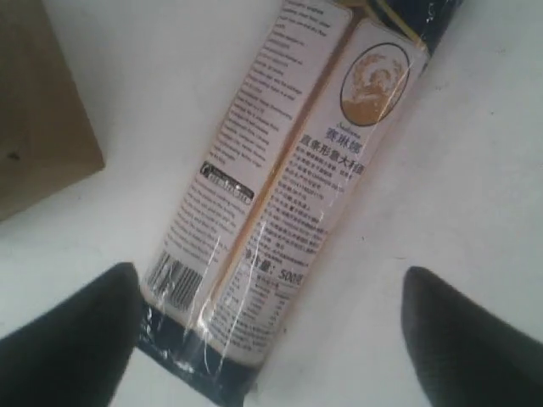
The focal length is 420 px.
Report the depth value at the spot at (204, 154).
A: 44.3 centimetres
B: 27.4 centimetres
B

camera-to-spot at (349, 147) minus camera-to-spot at (446, 336)?
A: 25.1 centimetres
B: 4.0 centimetres
C: 7.4 centimetres
D: 13.6 centimetres
D

The spot at (439, 109) and the spot at (484, 324): which of them is farther from the lens?
A: the spot at (484, 324)
B: the spot at (439, 109)
B

How far from the camera would you say the spot at (266, 129) is?
A: 24.1 centimetres
B: 15.3 centimetres
C: 38.2 centimetres
A

The spot at (96, 175) is how far from the camera?
A: 18.4 centimetres
B: 29.1 centimetres
B

How far is the spot at (96, 175) from the spot at (349, 147)?
A: 74.5 centimetres
B: 36.2 centimetres
C: 8.5 centimetres
D: 17.6 centimetres
D

Distance between the spot at (446, 336) and the spot at (484, 324) please
(in centimeters)
1.0 centimetres

